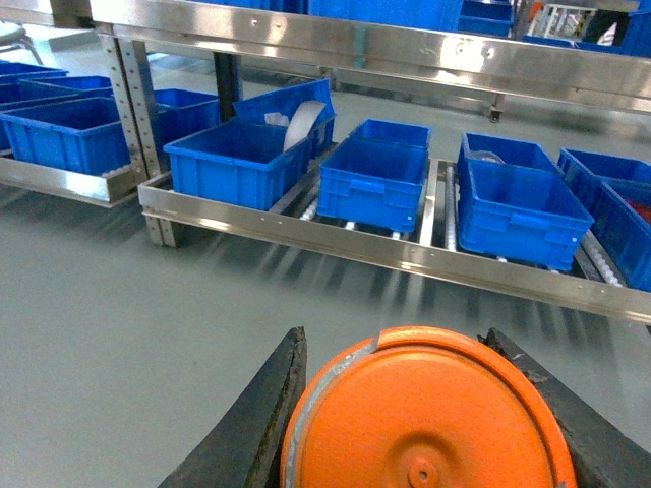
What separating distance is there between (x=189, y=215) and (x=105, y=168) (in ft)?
1.33

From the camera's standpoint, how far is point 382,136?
198.0cm

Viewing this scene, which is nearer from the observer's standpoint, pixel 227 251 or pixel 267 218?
pixel 267 218

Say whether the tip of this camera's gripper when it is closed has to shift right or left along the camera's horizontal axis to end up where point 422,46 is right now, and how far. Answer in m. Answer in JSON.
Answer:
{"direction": "right", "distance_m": 0.188}

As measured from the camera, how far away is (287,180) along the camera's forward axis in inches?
55.42

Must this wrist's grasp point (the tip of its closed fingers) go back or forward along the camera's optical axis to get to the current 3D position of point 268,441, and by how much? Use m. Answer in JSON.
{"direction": "back", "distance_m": 0.033}

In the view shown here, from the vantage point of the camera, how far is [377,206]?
1260 millimetres

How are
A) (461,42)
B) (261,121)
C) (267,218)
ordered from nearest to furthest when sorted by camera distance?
(461,42) < (267,218) < (261,121)

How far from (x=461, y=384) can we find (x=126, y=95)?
4.895ft

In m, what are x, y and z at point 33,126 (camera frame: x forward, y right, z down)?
(1.364, -1.000, -0.422)

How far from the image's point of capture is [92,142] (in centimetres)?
137.6

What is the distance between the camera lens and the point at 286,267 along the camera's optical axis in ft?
5.37

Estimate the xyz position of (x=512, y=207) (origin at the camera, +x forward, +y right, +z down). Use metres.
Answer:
(1.119, 0.498, -0.122)

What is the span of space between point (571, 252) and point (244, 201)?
970 millimetres

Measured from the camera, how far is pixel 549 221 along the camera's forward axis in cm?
111.0

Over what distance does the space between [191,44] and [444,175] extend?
1.35 m

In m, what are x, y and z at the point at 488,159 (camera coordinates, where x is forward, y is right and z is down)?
(1.667, 0.646, -0.382)

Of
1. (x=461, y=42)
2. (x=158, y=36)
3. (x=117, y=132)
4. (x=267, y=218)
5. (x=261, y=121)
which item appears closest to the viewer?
(x=461, y=42)

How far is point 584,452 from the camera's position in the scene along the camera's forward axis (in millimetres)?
73

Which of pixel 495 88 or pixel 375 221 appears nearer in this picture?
pixel 495 88

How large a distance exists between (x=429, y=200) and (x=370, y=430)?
1.47 meters

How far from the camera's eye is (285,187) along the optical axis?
4.580 ft

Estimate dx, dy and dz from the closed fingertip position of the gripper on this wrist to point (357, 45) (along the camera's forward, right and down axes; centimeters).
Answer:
(80.3, 5.0, -48.4)

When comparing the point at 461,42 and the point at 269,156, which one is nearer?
the point at 461,42

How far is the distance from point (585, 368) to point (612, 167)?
3.182ft

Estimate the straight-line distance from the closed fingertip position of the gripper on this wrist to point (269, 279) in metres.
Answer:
1.50

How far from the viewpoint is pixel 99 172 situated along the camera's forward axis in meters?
1.44
